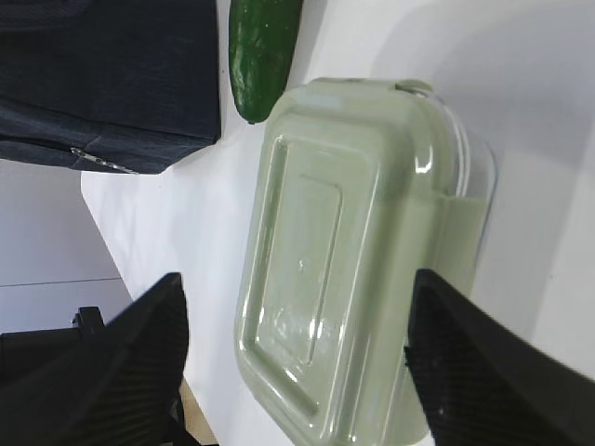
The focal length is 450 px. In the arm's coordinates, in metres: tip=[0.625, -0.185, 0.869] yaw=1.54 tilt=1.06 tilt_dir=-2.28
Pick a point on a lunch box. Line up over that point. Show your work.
Lunch box: at (344, 252)
Going straight down, the gripper lands at: (501, 291)
Error right in the picture: about -0.021 m
Error up in the picture: about 0.015 m
Picture right, in the arm's axes = (cos(yaw), sin(yaw)) = (cos(1.54), sin(1.54)) = (0.031, 1.000)
Picture up, in the arm's axes = (-sin(yaw), cos(yaw)) = (-1.000, 0.031)
Move = error right * picture right + error up * picture up = -0.021 * (0.031, 1.000) + 0.015 * (-1.000, 0.031) = (-0.016, -0.021) m
New position = tip + move = (0.625, -0.185) + (-0.016, -0.021) = (0.609, -0.206) m
Distance to move = sqrt((-0.016)^2 + (-0.021)^2) = 0.026 m
Lined up already (within 0.02 m)? 0.026 >= 0.02, so no
